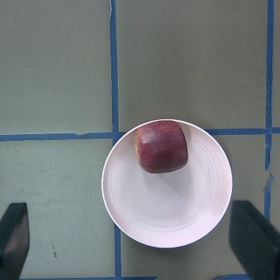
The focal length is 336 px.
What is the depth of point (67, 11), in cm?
51.8
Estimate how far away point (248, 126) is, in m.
0.527
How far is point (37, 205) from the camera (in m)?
0.541
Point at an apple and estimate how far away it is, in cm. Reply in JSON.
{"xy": [162, 147], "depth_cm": 45.2}
